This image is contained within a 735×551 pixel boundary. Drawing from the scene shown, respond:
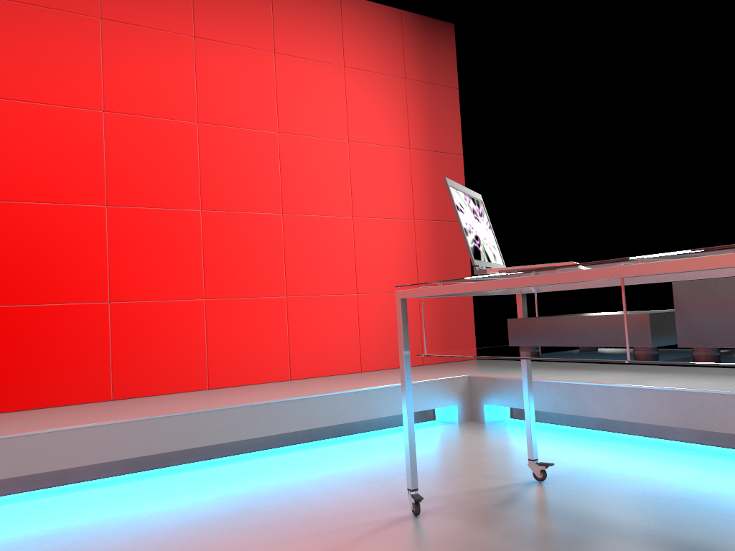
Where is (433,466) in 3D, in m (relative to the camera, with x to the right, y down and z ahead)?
(0.26, 0.75, 2.50)

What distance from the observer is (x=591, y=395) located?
282cm

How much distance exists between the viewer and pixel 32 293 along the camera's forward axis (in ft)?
10.1

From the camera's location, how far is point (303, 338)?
12.6 feet

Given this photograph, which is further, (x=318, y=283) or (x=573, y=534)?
(x=318, y=283)

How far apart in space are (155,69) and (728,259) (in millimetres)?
3173

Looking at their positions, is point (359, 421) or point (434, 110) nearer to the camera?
point (359, 421)

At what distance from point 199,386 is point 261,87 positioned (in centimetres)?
180

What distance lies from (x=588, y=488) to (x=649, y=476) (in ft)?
0.85

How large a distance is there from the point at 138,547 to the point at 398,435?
1621 mm

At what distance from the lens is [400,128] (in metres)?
4.39

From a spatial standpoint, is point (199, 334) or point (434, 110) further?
point (434, 110)

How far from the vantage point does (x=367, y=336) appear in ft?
13.5

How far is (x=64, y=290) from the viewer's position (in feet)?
10.3

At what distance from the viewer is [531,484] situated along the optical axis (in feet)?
7.10

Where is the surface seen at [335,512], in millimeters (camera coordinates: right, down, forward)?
(-99, 736, 1976)

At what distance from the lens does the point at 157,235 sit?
11.2 feet

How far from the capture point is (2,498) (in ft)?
7.80

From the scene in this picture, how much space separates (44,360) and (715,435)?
302 cm

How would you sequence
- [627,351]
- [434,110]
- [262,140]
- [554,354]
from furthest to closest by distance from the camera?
[434,110], [262,140], [554,354], [627,351]

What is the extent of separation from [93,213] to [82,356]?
0.73 m

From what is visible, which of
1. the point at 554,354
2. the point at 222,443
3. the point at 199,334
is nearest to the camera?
the point at 554,354

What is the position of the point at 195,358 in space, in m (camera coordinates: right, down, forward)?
(-0.94, 0.45, 3.48)
